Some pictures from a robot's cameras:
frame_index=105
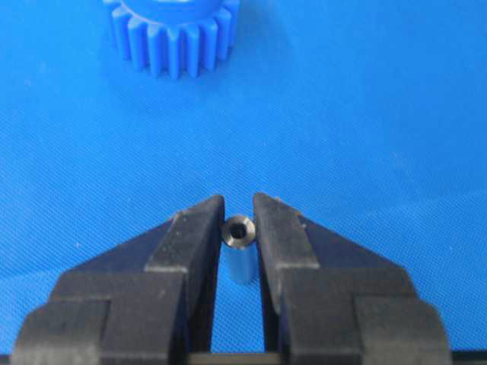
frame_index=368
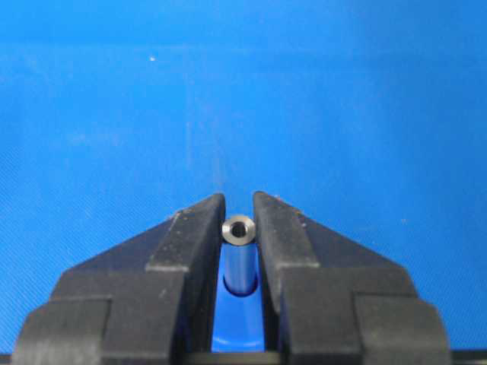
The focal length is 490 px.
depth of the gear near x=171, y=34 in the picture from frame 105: 0.222m
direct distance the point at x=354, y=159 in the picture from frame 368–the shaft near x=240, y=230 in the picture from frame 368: 0.143m
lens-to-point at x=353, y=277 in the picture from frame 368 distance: 0.083m
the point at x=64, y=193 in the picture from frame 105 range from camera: 0.215m
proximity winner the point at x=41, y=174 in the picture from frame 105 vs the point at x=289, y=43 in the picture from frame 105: the point at x=41, y=174 in the picture from frame 105
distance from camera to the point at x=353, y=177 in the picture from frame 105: 0.232m
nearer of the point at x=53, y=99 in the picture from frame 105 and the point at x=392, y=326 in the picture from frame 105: the point at x=392, y=326 in the picture from frame 105
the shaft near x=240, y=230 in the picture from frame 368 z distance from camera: 0.154m
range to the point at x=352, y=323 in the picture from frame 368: 0.073m
